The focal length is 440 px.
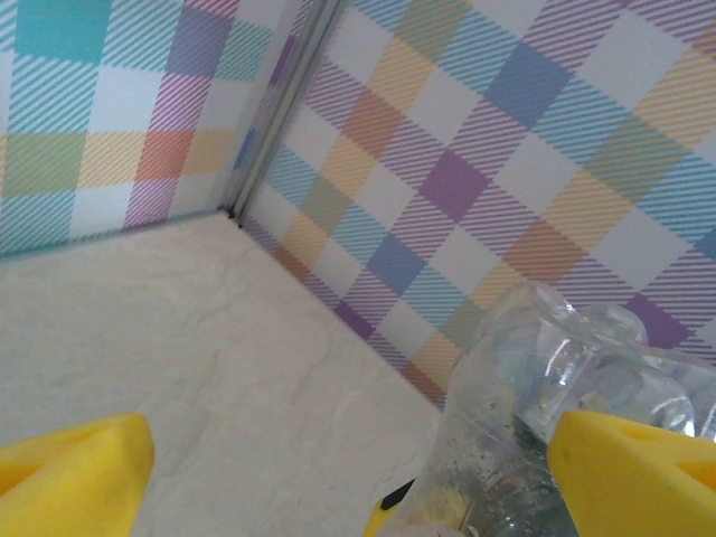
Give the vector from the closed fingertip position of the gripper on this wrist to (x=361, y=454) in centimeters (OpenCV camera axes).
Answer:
(1.3, 21.6, 50.3)

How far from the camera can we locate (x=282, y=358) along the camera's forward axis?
655mm

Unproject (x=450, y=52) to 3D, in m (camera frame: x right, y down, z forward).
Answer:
(0.148, -0.327, 0.654)

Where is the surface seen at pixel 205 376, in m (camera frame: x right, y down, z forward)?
(-0.189, 0.137, 0.565)

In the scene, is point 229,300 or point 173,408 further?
point 229,300

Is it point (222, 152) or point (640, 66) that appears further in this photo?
point (222, 152)

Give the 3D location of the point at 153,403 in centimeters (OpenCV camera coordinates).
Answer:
(-22.8, 15.4, 50.3)

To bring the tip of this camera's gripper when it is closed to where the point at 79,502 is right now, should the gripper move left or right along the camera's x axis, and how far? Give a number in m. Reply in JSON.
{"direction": "left", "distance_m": 0.045}

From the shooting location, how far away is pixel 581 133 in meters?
0.601

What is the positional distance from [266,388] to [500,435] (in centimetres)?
52.3

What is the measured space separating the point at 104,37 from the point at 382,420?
0.608m

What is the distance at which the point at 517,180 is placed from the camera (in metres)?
0.658

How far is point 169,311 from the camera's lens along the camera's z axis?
2.012ft

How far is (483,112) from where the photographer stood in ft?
2.145

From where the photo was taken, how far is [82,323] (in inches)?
20.94

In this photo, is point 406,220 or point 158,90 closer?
point 158,90

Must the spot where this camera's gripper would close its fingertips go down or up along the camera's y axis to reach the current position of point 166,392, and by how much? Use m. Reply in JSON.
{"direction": "down", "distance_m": 0.111}

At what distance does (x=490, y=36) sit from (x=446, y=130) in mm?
141

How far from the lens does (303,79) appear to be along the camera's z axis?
0.764 metres

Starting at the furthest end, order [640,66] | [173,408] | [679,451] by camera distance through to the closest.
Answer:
[640,66], [173,408], [679,451]

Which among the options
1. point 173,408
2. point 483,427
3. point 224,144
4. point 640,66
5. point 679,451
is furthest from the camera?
point 224,144

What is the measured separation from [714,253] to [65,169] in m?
0.845

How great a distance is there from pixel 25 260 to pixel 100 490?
24.15 inches

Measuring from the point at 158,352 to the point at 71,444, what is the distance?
52.5cm

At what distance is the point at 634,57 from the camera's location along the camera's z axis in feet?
1.805

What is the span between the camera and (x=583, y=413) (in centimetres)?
8.6

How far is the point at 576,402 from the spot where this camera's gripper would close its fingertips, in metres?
0.059
